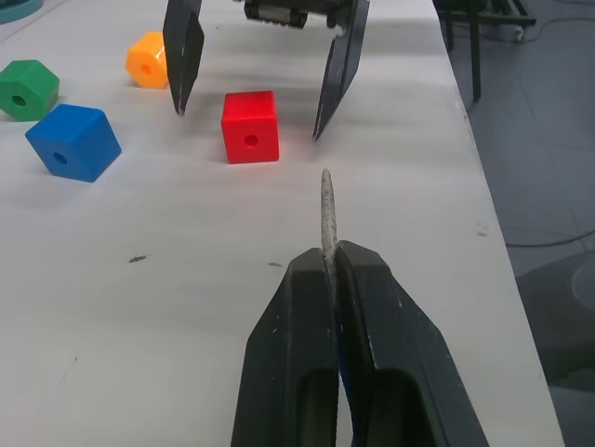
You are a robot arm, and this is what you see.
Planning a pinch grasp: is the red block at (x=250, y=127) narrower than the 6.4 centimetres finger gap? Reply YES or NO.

YES.

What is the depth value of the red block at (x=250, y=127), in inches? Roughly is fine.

About 8 inches.

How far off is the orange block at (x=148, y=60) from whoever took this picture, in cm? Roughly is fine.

About 25 centimetres.

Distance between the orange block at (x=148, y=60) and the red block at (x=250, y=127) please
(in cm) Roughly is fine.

About 11 centimetres.

